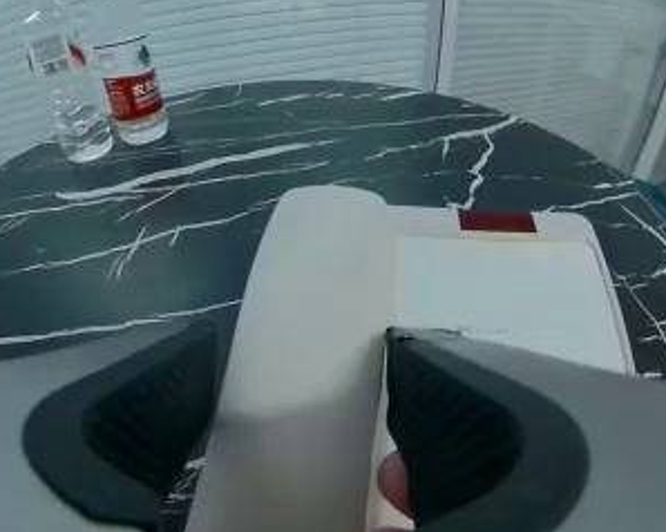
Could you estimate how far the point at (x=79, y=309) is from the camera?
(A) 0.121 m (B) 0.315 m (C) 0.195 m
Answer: (C) 0.195 m
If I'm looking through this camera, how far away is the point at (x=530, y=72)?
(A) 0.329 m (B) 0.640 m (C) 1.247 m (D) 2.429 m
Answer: (B) 0.640 m
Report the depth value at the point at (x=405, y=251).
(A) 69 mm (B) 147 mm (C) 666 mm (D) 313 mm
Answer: (B) 147 mm
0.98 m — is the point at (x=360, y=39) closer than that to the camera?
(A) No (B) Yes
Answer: (B) Yes
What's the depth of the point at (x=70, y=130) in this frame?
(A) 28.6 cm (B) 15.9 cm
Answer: (A) 28.6 cm
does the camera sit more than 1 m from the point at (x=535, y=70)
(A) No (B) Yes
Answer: (A) No
